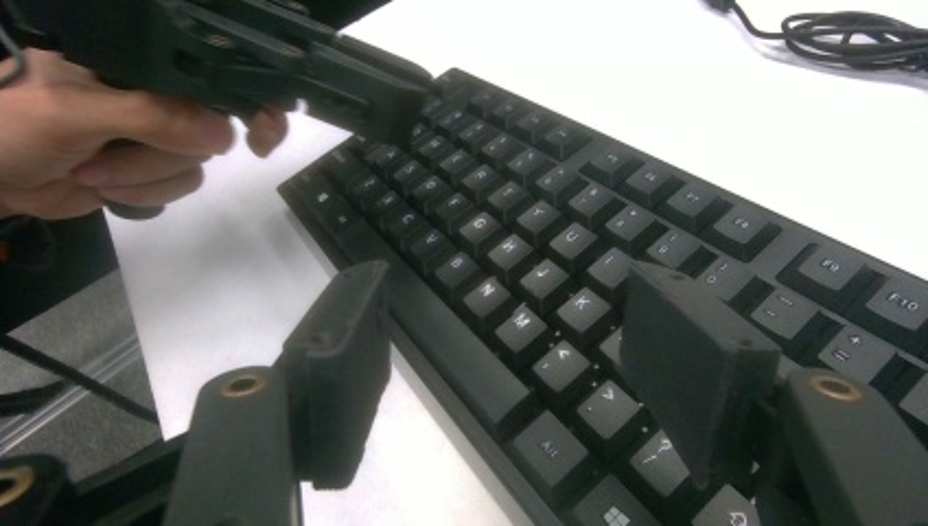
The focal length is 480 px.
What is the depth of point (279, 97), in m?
0.16
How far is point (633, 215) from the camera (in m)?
0.17
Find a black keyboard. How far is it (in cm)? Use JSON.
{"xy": [511, 211], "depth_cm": 19.4}
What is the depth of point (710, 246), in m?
0.16
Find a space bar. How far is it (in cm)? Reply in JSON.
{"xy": [482, 380], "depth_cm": 15.2}
